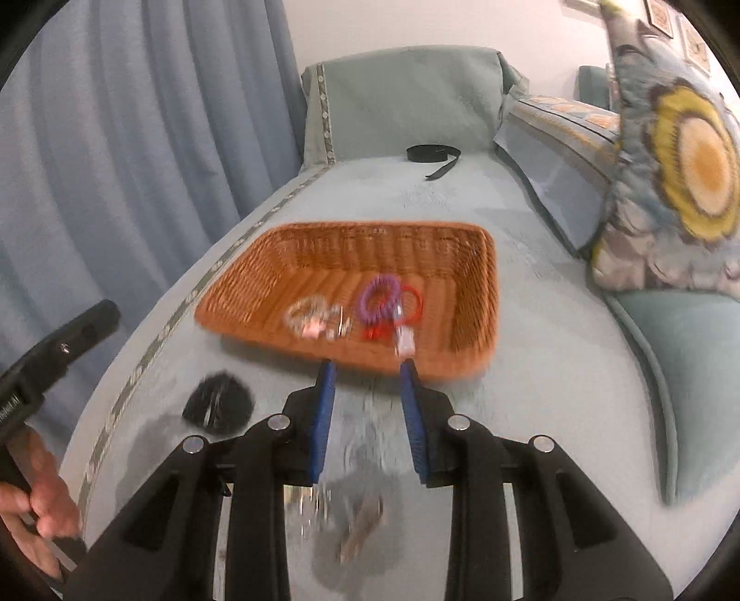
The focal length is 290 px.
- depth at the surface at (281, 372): 0.271 m.
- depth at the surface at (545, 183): 0.470 m.
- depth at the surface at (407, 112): 0.874 m.
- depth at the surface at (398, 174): 0.726 m.
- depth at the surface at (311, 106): 0.937 m.
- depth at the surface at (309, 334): 0.265 m.
